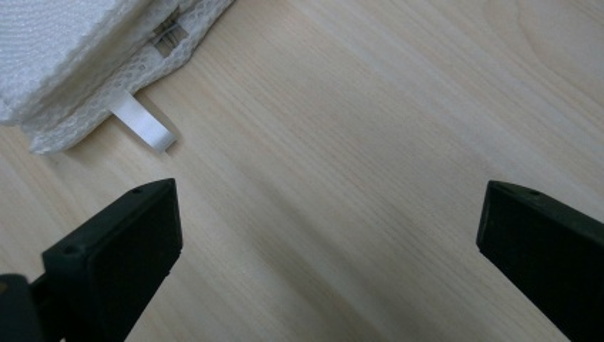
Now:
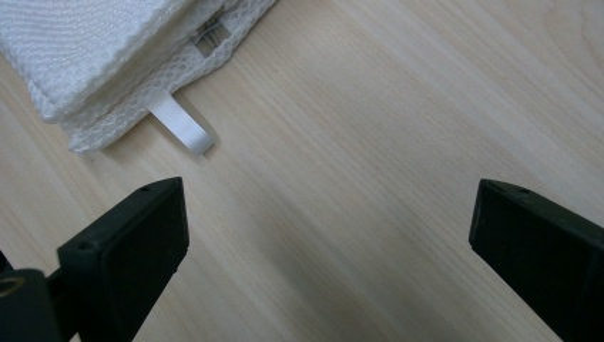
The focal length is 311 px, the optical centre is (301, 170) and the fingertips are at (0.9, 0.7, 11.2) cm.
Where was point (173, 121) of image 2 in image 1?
[135, 121]
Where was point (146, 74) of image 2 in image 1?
[106, 76]
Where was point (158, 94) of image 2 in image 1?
[119, 95]
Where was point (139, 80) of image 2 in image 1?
[100, 81]
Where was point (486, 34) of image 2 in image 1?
[431, 25]
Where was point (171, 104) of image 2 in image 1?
[133, 104]
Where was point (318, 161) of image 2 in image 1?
[277, 153]
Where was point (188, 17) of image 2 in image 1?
[144, 19]
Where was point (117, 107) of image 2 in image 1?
[79, 109]
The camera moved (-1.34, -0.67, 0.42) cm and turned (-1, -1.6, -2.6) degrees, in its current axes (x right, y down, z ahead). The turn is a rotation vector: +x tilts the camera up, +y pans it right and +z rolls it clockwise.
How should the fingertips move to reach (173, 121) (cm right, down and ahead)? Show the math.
In image 1: (135, 121)
Lens distortion: small
With the camera's turn undone = (135, 121) rotated by (1, 1.6, 2.6) degrees = (148, 109)
Parallax in x = 148 - 173 = -25 px
Pixels from centre = 148 - 301 = -153 px
Depth = (focal length * move right - pixels from centre * move ahead) / parallax = (311 * (-1.34) - (-153) * 0.42) / (-25) = (-416.74 - (-64.26)) / (-25) = -352.48 / (-25) = 14.1 cm
Right of the camera = (x - centre x) * depth / focal length = (173 - 301) * 14.1 / 311 = -5.8 cm
Down from the camera = (y - centre y) * depth / focal length = (121 - 170) * 14.1 / 311 = -2.2 cm
From the fingertips = (right, down, depth) - fingertips = (-5.8, -2.2, 14.1) - (0.9, 0.7, 11.2) = (-6.7, -2.9, 2.9) cm
Between the fingers? no
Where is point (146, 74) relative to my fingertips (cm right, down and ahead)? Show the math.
In image 1: (106, 76)
Lens distortion: small
With the camera's turn undone = (106, 76) rotated by (1, 1.6, 2.6) degrees = (121, 63)
Parallax in x = 121 - 146 = -25 px
Pixels from centre = 121 - 301 = -180 px
Depth = (focal length * move right - pixels from centre * move ahead) / parallax = (311 * (-1.34) - (-180) * 0.42) / (-25) = (-416.74 - (-75.6)) / (-25) = -341.14 / (-25) = 13.6 cm
Right of the camera = (x - centre x) * depth / focal length = (146 - 301) * 13.6 / 311 = -6.8 cm
Down from the camera = (y - centre y) * depth / focal length = (74 - 170) * 13.6 / 311 = -4.2 cm
From the fingertips = (right, down, depth) - fingertips = (-6.8, -4.2, 13.6) - (0.9, 0.7, 11.2) = (-7.7, -4.9, 2.4) cm
Between the fingers? no
